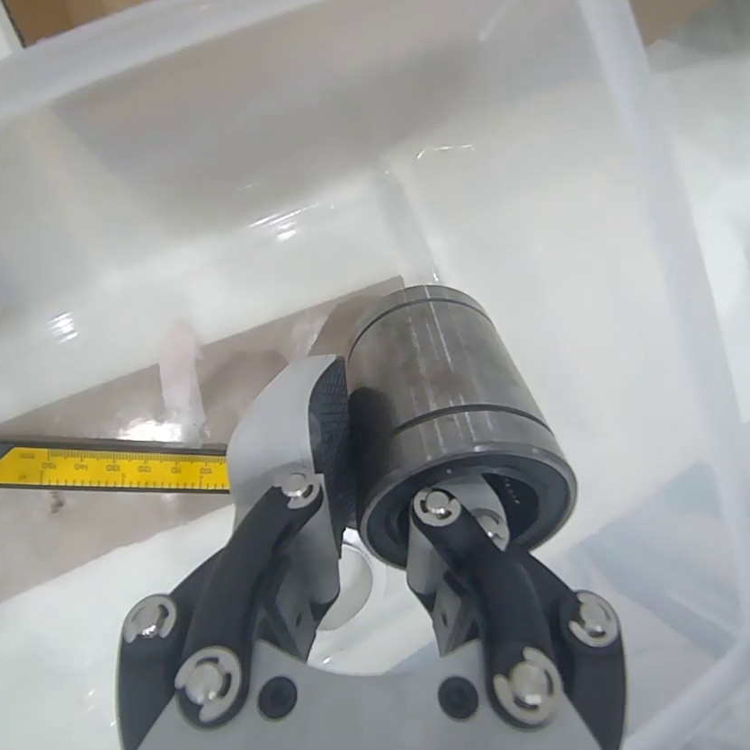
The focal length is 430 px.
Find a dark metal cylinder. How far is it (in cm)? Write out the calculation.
Location: (449, 405)
Endpoints: (350, 435), (539, 408)
Span in pixels = sqrt((539 - 350)^2 + (435 - 408)^2) = 191 px
Real span: about 4.9 cm
Distance from the camera = focal length * real span / span in pixels = 430 * 4.9 / 191 = 11.0 cm
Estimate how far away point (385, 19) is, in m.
0.077
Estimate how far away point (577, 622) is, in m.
0.072
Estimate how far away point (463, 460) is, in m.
0.094
